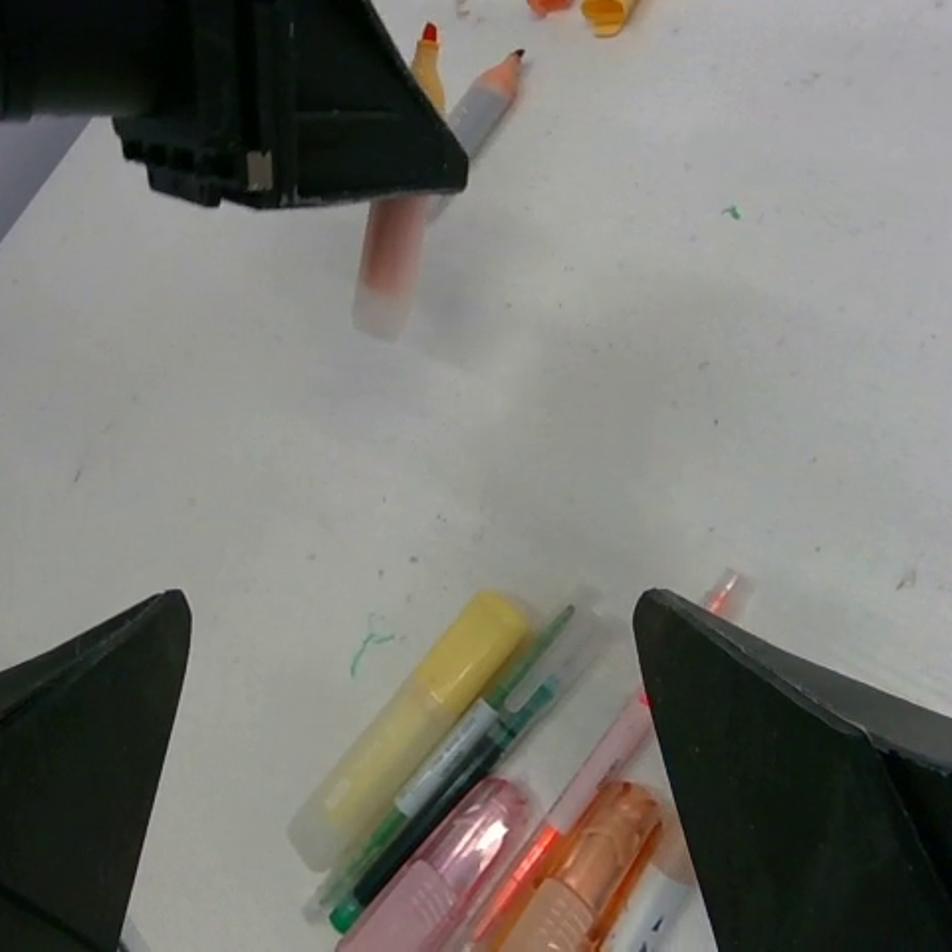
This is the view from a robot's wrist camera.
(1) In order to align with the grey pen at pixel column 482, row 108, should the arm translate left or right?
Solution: right
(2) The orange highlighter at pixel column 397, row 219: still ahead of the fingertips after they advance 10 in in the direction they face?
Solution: nope
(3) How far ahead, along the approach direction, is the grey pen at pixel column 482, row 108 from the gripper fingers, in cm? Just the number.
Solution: 30.7
